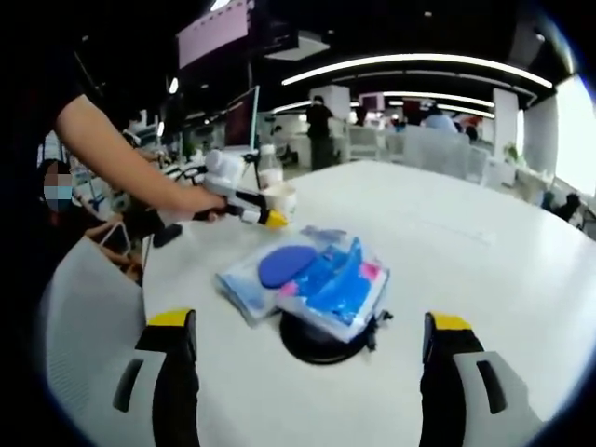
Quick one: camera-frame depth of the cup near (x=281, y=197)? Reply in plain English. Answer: 389 millimetres from the camera.
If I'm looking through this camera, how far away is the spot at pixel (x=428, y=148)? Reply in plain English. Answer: Looks like 1002 millimetres.
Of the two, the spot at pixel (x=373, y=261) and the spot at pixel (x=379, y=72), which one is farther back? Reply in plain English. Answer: Farther: the spot at pixel (x=379, y=72)
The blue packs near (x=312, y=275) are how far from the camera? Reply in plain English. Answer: Somewhere near 254 millimetres.
